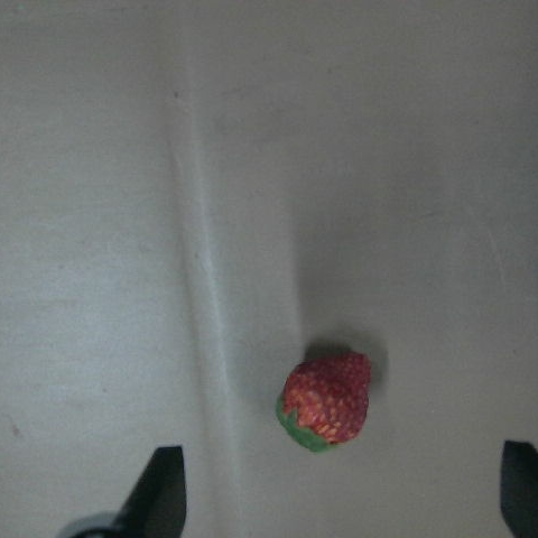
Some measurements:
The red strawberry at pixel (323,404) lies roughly 19mm from the fingertips.
